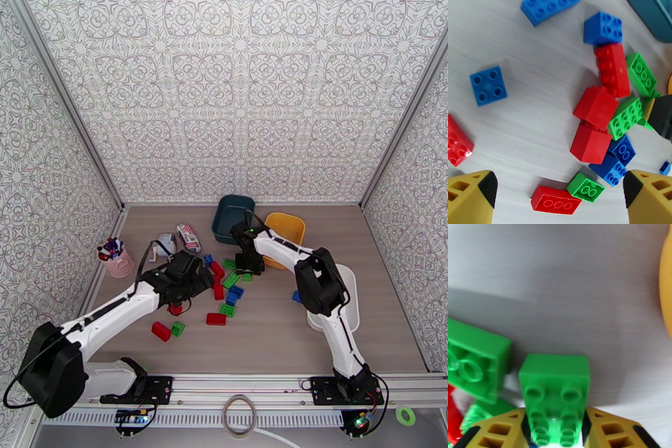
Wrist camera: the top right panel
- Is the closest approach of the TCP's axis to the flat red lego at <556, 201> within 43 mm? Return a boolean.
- false
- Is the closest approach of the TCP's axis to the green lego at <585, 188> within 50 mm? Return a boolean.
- false
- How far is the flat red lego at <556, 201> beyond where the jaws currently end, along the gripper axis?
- About 1.7 in, forward only.
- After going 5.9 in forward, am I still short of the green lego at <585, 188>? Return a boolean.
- false
